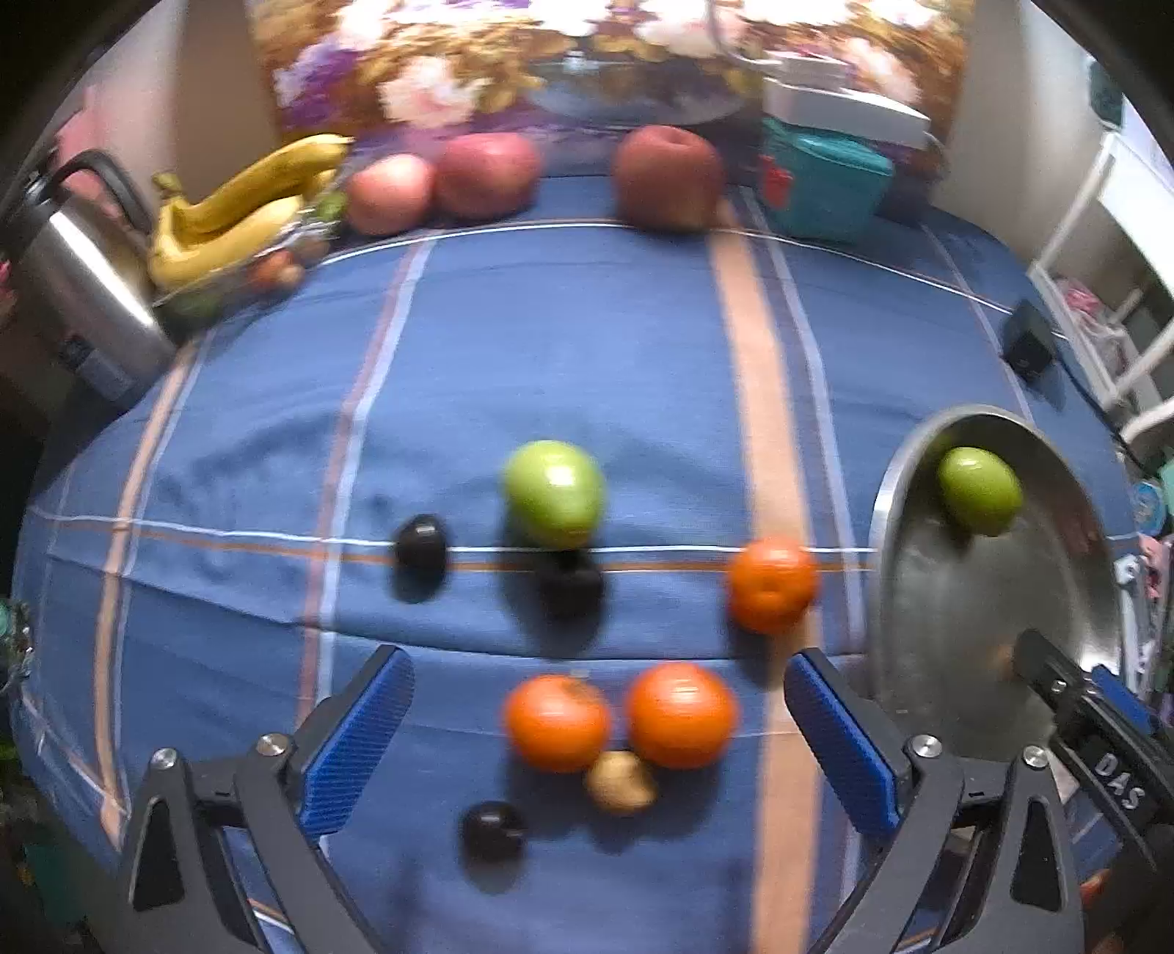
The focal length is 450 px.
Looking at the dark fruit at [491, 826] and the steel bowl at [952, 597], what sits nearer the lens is the dark fruit.
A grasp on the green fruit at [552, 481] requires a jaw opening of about 3.5 centimeters.
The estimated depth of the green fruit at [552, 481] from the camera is 15.2 centimeters.
